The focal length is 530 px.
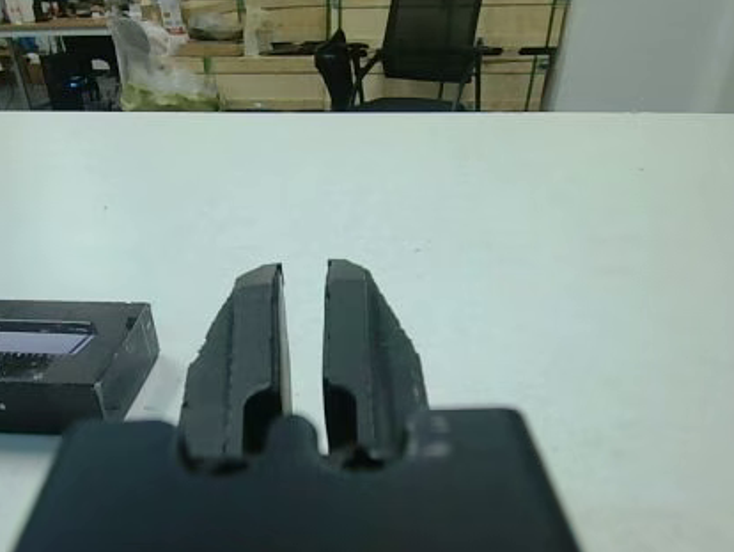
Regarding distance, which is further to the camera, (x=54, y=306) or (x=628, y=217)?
(x=628, y=217)

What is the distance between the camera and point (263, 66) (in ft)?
8.486

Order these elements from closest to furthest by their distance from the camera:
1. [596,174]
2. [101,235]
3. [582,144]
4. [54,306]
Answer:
1. [54,306]
2. [101,235]
3. [596,174]
4. [582,144]

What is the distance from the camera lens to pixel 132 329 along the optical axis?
0.199 metres

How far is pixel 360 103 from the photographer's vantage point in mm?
2368

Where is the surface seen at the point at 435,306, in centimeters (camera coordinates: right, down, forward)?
(3.4, 1.5, 27.0)

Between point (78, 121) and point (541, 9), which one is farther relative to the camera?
point (541, 9)

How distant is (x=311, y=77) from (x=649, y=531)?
2652 mm

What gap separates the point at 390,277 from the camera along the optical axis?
29.5 centimetres

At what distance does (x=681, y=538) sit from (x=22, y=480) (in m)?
0.202

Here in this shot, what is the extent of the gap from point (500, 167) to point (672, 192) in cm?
12.9

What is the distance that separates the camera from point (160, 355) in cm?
22.3

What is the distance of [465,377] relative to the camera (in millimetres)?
220

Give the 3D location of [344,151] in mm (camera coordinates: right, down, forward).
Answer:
(-22, -122, 524)

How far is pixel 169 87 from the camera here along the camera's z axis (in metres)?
2.463

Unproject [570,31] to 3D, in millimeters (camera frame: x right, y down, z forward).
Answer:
(832, -1011, 2326)

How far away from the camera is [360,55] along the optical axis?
2.307 metres

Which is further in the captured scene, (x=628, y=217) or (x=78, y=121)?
(x=78, y=121)

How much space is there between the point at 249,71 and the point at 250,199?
245.0 centimetres

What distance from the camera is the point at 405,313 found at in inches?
10.28

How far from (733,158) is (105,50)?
3617 millimetres

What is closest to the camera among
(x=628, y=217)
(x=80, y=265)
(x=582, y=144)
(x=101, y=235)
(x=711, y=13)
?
(x=80, y=265)

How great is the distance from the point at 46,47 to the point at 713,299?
412.7 cm
